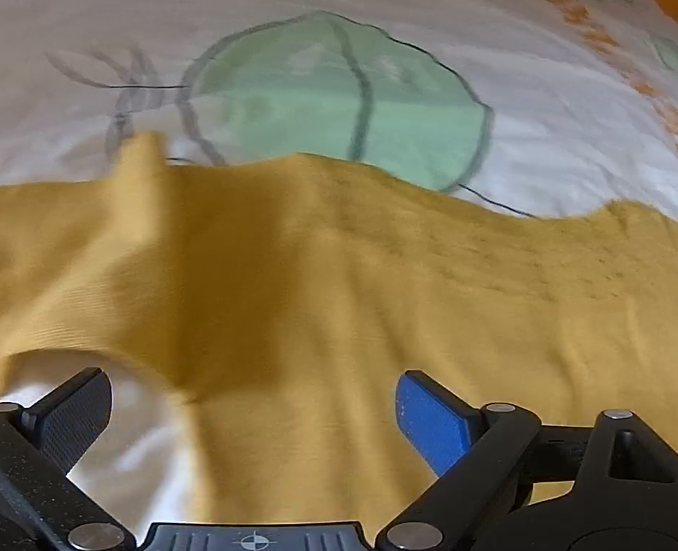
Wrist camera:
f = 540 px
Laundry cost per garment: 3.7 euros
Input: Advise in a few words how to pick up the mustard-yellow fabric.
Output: Pinch a raised fold gently and lift.
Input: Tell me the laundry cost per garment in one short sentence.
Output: The laundry cost is 3.7 euros per garment.
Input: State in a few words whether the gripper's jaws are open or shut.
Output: Wide open.
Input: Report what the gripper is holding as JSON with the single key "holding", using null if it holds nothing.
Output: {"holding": null}
Input: I wonder if the spot at pixel 580,320 is further away from the camera than the spot at pixel 140,463. Write 1 for yes and 0 for no.
Output: 1
